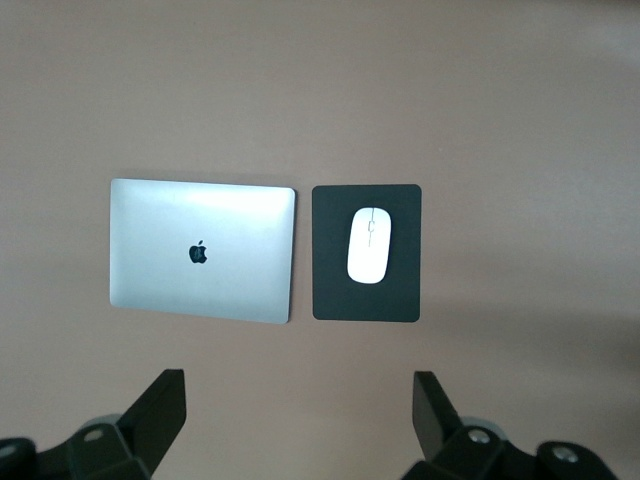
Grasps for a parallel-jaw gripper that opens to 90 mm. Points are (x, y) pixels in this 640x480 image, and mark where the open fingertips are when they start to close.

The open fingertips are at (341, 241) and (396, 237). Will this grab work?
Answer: Yes

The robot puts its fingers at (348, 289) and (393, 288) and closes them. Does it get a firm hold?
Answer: No

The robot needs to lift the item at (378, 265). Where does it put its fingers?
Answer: [[342, 243], [395, 245]]

